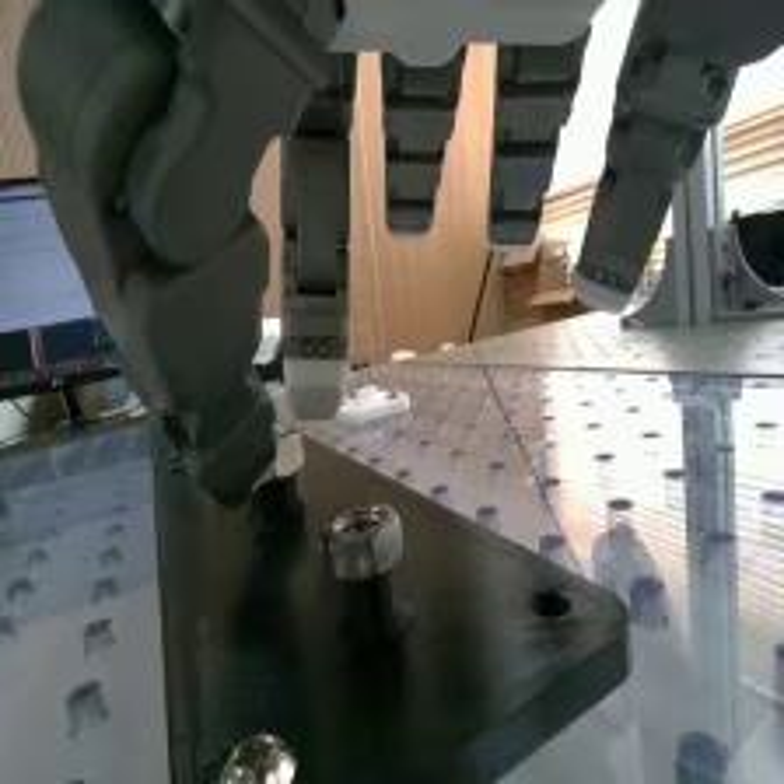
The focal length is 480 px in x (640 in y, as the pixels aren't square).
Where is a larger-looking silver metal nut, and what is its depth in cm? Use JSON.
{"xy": [365, 544], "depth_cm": 7.9}
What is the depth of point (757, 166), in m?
2.152
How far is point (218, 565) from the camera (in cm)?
11.9
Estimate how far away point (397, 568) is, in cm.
10.3
